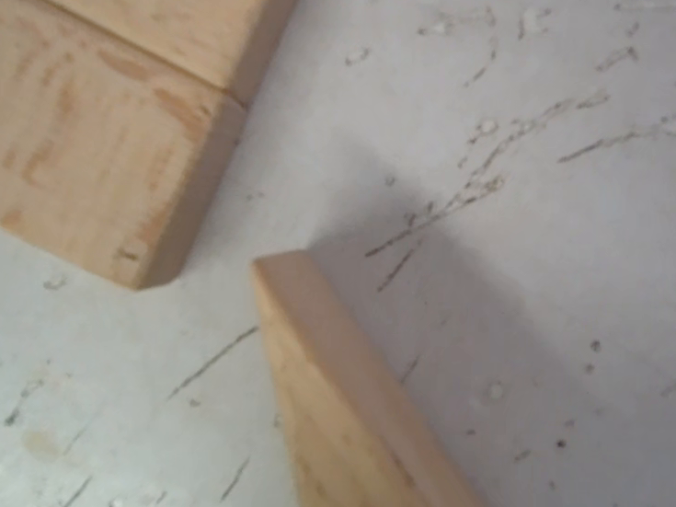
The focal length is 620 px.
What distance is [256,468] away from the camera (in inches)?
4.16

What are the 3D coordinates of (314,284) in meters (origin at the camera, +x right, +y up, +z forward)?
(-0.003, -0.004, 0.098)

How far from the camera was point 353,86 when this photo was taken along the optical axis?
0.337 ft

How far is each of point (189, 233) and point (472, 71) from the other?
5.2 cm

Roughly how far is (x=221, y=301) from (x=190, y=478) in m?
0.028

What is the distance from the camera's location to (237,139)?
0.340 feet

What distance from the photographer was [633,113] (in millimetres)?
98

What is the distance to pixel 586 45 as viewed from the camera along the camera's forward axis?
0.099 meters

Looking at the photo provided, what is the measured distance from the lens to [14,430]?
0.359 feet

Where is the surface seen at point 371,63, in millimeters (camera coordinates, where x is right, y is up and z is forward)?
(6, 29, 102)

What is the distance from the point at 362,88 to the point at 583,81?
0.037m

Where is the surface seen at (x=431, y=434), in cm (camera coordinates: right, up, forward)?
(1.6, -2.7, 9.9)

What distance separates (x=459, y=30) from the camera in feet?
0.331

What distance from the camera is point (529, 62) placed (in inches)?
3.93

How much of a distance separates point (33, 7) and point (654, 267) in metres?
0.101

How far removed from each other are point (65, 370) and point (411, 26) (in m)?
0.077

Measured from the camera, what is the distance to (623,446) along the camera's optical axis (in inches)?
3.91

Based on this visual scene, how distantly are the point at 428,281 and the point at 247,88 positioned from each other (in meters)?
0.040
